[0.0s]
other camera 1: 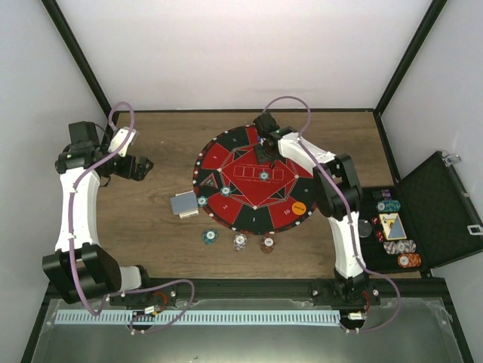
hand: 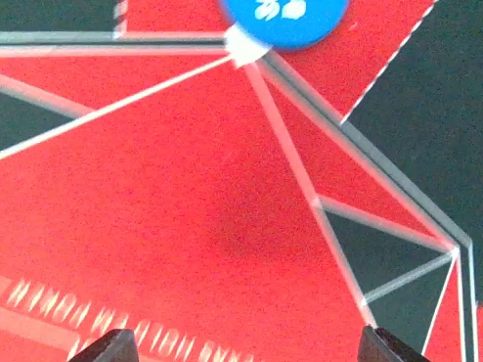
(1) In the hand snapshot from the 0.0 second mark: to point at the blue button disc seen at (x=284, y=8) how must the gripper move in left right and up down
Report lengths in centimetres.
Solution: right: 1.3; up: 8.1
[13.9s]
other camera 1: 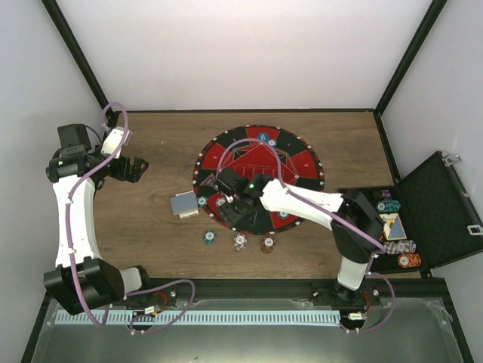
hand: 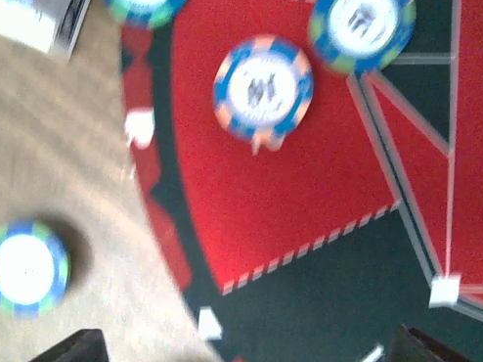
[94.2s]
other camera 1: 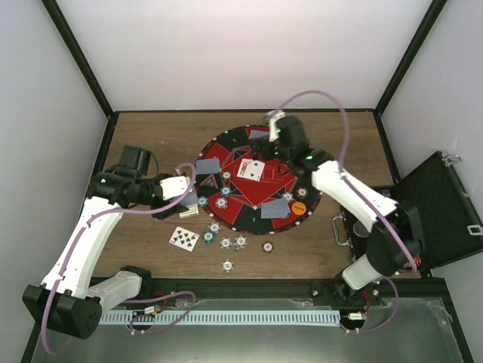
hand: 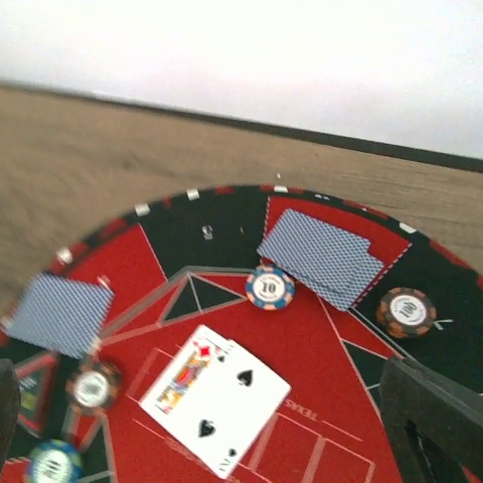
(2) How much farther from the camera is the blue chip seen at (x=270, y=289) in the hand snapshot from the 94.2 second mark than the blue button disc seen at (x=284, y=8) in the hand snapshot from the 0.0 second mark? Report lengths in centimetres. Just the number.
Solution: 20.9
